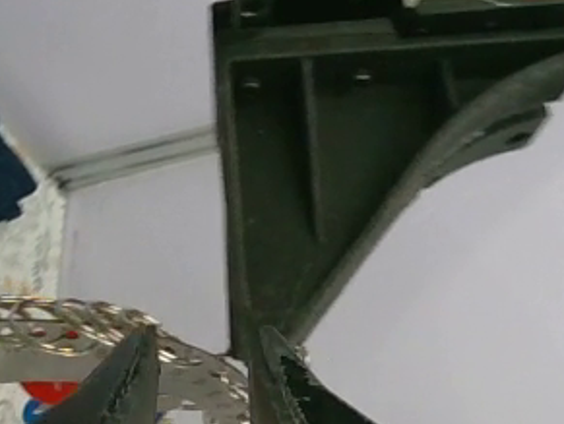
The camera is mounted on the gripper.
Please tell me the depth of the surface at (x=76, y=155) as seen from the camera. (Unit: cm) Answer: 108 cm
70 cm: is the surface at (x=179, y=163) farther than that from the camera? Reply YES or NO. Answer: YES
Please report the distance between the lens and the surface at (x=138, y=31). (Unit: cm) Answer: 91 cm
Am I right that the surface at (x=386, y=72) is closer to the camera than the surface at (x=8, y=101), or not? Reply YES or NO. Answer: YES
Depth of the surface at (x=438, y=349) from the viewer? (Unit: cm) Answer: 83 cm
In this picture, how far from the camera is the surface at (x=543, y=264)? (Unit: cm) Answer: 85 cm
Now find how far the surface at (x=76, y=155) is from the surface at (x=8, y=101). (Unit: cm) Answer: 13 cm
